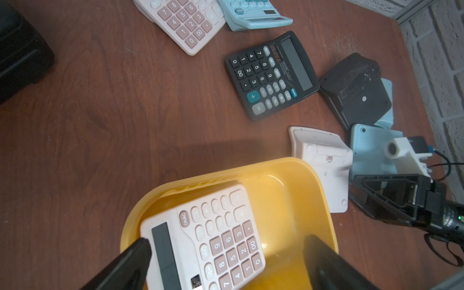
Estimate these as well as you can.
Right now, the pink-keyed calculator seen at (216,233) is 0.106 metres from the gripper tips.
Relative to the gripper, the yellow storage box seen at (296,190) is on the right.
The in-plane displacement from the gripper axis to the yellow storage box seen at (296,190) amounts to 0.105 metres to the right and 0.080 metres down.
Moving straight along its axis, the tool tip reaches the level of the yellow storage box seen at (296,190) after 0.136 metres.
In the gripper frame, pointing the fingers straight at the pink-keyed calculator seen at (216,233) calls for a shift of 0.014 metres to the left and 0.081 metres down.
